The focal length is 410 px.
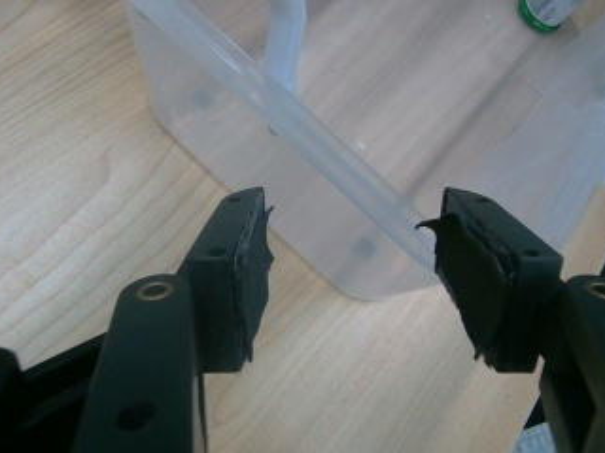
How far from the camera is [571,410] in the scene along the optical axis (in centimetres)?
6.5

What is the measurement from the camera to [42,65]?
212 millimetres

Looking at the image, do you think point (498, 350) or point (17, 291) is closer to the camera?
point (498, 350)

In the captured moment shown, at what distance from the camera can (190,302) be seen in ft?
0.237

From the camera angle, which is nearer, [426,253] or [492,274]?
[492,274]

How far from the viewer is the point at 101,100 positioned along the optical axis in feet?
0.701

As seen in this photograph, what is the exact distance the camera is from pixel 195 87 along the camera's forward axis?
162mm

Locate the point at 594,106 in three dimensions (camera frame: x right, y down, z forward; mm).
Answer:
(115, -47, 154)

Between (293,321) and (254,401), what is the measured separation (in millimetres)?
40

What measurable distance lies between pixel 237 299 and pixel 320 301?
13.2cm

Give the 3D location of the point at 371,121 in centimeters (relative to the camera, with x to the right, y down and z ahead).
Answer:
(4.2, -6.3, 24.5)

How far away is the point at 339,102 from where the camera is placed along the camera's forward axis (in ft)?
0.799

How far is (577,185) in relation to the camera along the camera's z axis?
14.2cm

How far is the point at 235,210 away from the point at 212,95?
76 millimetres

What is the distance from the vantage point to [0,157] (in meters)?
0.195

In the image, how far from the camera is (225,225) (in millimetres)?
92

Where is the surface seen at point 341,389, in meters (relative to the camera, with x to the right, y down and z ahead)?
(0.019, 0.079, 0.198)

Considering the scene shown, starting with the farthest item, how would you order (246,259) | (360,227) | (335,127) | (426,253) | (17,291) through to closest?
(335,127), (17,291), (360,227), (426,253), (246,259)

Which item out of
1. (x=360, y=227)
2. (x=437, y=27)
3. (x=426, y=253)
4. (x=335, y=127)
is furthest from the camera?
(x=437, y=27)

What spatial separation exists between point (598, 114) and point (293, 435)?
18.8cm

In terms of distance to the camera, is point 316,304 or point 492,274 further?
point 316,304

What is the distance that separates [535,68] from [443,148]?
115 mm
